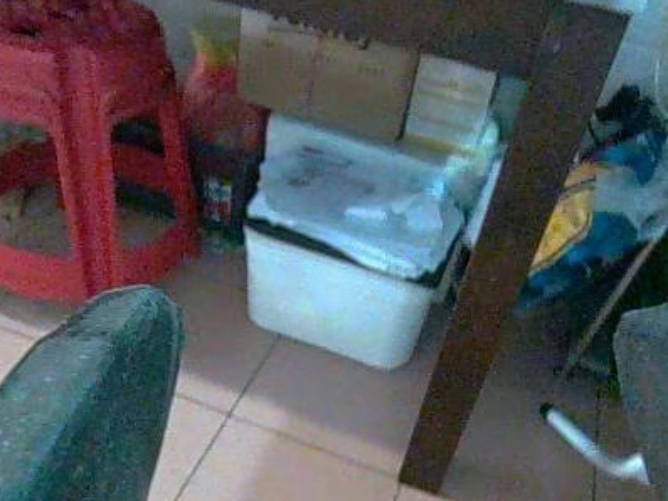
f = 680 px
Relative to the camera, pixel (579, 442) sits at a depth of 95.6 cm.
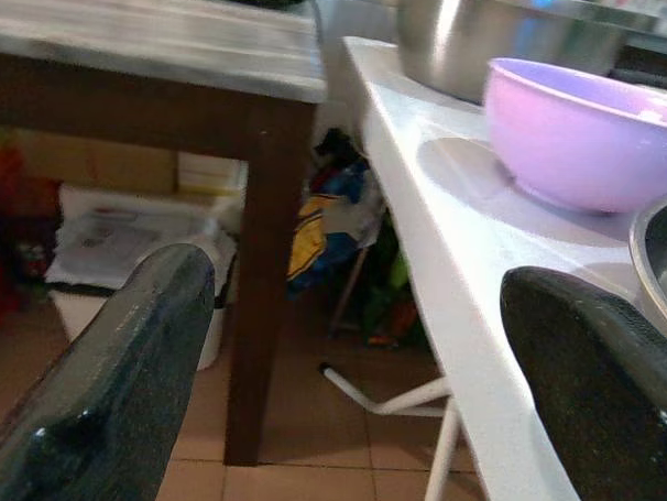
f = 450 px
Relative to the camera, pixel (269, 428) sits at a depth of 87.7 cm.
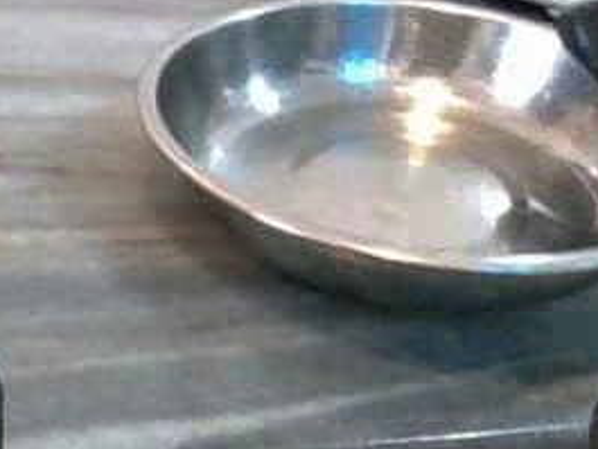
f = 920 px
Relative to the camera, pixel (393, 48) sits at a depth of 32.8 cm.
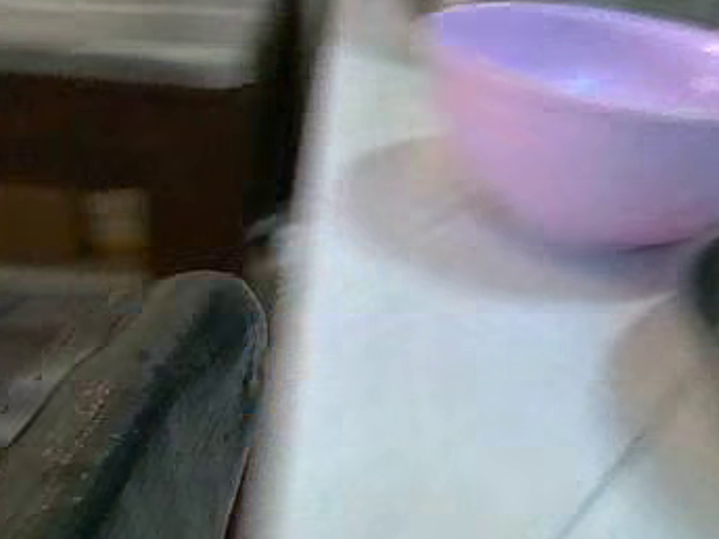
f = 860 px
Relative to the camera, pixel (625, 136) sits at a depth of 24.2 cm.
